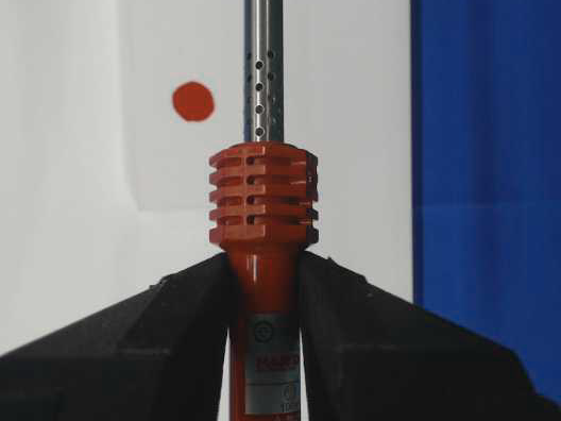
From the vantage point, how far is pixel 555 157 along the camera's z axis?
38.2cm

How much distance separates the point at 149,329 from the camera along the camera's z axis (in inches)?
3.62

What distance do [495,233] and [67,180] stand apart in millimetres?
228

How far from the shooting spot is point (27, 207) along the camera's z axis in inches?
13.02

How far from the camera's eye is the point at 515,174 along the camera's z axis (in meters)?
0.379

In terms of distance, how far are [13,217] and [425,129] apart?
213 millimetres

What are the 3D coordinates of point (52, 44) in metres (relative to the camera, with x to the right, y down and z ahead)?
(-0.108, -0.079, 0.327)

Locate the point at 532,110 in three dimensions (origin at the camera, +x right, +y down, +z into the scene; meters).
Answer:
(0.136, -0.054, 0.377)

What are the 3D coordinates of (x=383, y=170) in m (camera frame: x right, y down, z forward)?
(0.054, -0.021, 0.363)

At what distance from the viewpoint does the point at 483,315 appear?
0.385m

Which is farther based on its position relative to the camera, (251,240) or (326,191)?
(326,191)

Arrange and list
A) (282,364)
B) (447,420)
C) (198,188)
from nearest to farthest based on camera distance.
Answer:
(447,420) < (282,364) < (198,188)

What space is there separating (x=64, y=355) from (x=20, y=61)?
27.7 centimetres

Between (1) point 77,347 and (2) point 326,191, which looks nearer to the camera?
(1) point 77,347

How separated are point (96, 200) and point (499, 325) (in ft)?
0.754

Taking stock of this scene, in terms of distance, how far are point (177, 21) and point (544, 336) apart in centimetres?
26.3

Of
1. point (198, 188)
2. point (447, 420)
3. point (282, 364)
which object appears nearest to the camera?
point (447, 420)

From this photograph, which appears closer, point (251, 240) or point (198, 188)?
point (251, 240)

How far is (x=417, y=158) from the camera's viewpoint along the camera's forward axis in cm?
36.9

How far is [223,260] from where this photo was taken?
0.149m

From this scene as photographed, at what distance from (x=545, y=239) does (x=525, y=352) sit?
0.213 ft

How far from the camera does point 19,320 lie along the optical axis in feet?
1.096

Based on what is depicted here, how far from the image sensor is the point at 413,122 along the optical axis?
0.366 meters
